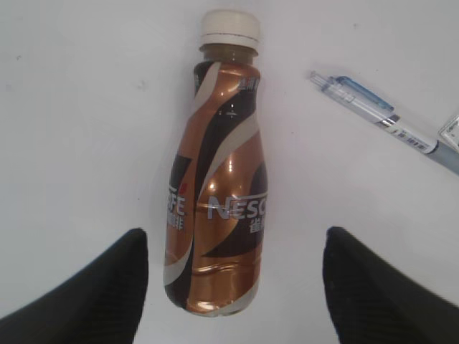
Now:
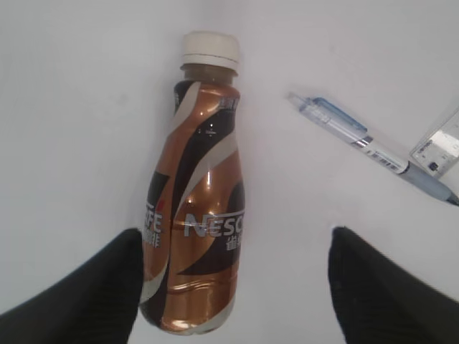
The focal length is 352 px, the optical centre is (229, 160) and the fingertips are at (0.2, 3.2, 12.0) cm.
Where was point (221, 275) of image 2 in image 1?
[244, 257]
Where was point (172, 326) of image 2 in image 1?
[197, 307]
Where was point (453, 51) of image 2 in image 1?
out of view
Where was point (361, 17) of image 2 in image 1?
out of view
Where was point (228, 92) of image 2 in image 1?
[248, 72]
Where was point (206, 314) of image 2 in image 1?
[231, 296]
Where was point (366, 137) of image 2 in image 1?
[393, 116]
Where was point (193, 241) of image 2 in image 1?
[217, 224]
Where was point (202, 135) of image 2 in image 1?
[223, 117]
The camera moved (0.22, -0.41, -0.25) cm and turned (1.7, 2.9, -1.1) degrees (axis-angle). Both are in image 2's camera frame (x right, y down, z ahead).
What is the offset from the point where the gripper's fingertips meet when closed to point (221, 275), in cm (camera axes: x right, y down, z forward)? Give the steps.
In image 1: (244, 257)
Lens distortion: small
With the camera's turn undone = (244, 257) rotated by (-1.7, -2.9, 1.1) degrees = (224, 268)
Disparity in y = 268 - 275 = -7 px, too small to triangulate
Depth ≈ 19.2 cm
Right of the camera = (x - centre x) * depth / focal length = (221 - 229) * 19.2 / 352 = -0.4 cm
Down from the camera = (y - centre y) * depth / focal length = (275 - 160) * 19.2 / 352 = 6.3 cm
Offset = (right, down, depth) - fingertips = (-0.4, 6.3, 19.2) - (0.2, 3.2, 12.0) = (-0.6, 3.1, 7.2) cm
Would closing now pinch that exact spot? no
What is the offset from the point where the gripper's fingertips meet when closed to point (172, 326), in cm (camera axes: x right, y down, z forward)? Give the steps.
In image 1: (197, 307)
Lens distortion: small
With the camera's turn undone = (197, 307) rotated by (-1.7, -2.9, 1.1) degrees = (175, 320)
Disparity in y = 320 - 326 = -6 px, too small to triangulate
Depth ≈ 19.0 cm
Right of the camera = (x - centre x) * depth / focal length = (172 - 229) * 19.0 / 352 = -3.1 cm
Down from the camera = (y - centre y) * depth / focal length = (326 - 160) * 19.0 / 352 = 9.0 cm
Offset = (right, down, depth) - fingertips = (-3.1, 9.0, 19.0) - (0.2, 3.2, 12.0) = (-3.3, 5.8, 7.0) cm
Would closing now pinch that exact spot? no
